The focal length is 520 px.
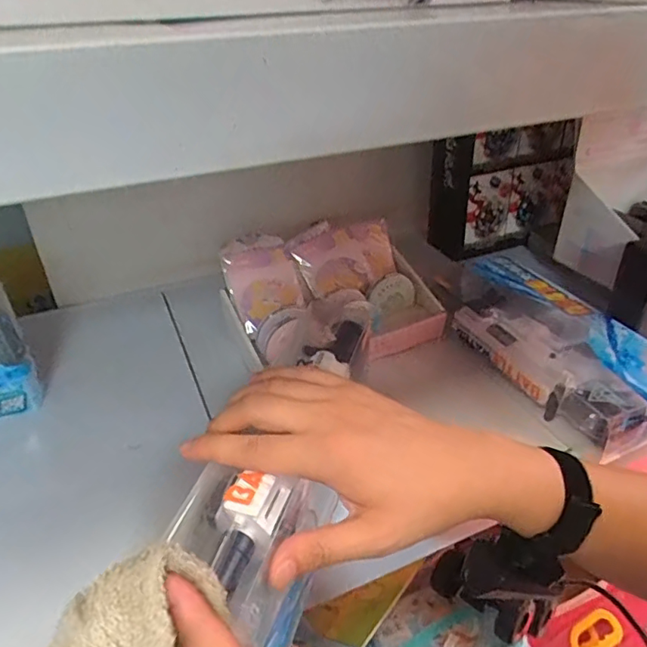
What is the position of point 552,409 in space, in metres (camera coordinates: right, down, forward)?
(0.225, 0.085, 0.516)

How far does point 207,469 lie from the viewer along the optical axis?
326 mm

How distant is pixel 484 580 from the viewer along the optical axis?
0.349m

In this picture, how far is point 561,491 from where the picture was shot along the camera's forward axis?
12.84 inches

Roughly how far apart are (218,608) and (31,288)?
0.834m

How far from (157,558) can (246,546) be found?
3.52 inches

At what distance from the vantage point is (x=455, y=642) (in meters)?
0.645

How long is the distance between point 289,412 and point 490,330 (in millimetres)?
343

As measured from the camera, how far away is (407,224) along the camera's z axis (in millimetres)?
898

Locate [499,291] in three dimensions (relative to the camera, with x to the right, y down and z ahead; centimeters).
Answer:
(22.4, -4.1, 66.4)

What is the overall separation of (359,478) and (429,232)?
2.151 ft

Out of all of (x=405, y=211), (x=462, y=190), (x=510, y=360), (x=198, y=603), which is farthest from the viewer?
(x=405, y=211)

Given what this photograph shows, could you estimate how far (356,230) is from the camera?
2.294 feet

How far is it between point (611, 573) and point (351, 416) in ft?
0.721

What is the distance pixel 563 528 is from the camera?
0.328 m

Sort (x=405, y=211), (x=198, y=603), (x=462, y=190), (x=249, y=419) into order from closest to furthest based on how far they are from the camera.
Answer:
(x=198, y=603), (x=249, y=419), (x=462, y=190), (x=405, y=211)

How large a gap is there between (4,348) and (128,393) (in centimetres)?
19.1

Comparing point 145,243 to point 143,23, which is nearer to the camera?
point 143,23

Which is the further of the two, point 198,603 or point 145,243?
point 145,243

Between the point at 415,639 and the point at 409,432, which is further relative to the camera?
the point at 415,639

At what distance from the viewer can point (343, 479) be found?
0.302 meters

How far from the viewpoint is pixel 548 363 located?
548 mm

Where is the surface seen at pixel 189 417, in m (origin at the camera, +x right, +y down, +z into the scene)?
(-0.180, 0.126, 0.703)
